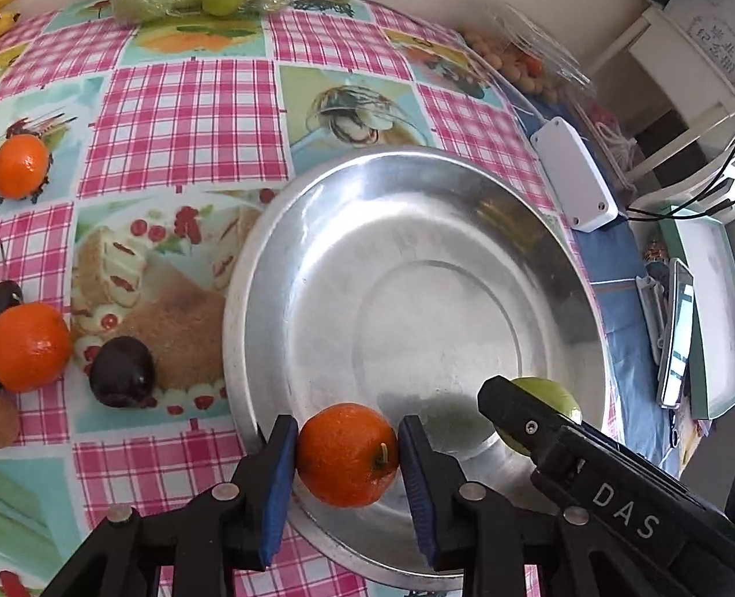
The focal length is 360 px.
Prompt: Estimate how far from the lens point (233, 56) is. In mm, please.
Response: 211mm

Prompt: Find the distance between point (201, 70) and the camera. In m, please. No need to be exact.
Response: 0.20m

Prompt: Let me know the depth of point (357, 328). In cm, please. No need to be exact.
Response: 18cm

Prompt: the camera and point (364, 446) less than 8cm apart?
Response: no

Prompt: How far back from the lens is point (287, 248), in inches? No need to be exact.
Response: 6in

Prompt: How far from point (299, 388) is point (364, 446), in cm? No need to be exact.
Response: 6cm

